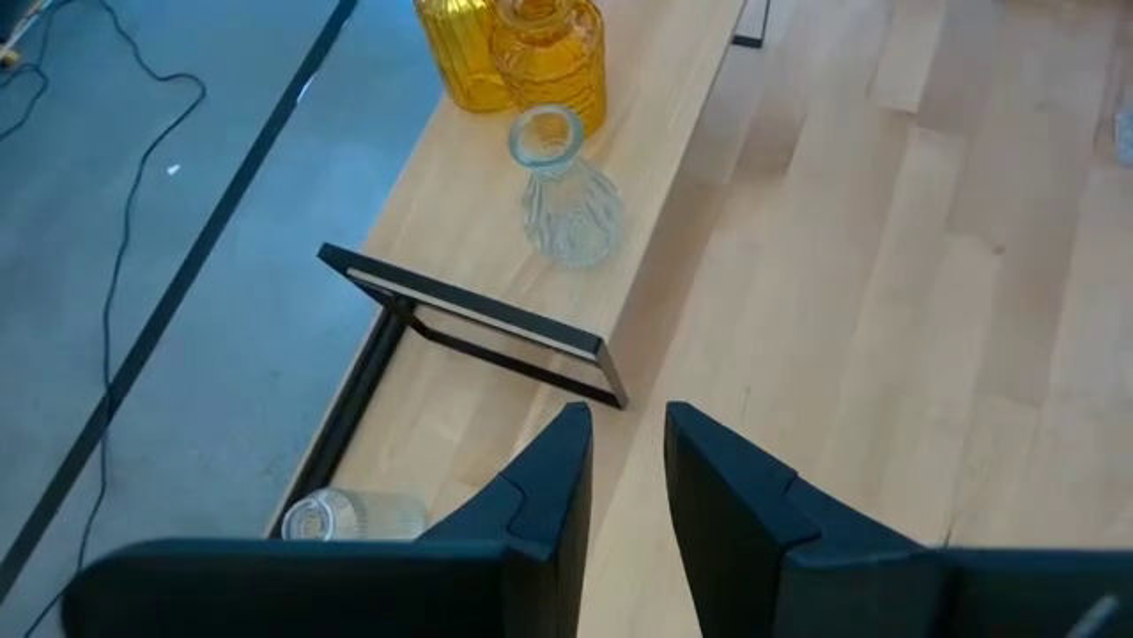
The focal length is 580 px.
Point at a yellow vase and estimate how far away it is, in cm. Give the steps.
Position in the image: (549, 34)
Endpoints: (498, 68), (604, 68)
Apparent size = 604 - 498 = 106 px
Real size ≈ 6.8 cm
Distance from the camera = focal length × real size / apparent size = 580 × 6.8 / 106 = 37.2 cm
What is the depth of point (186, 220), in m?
1.742
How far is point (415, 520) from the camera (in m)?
0.471
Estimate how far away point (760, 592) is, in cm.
6.4
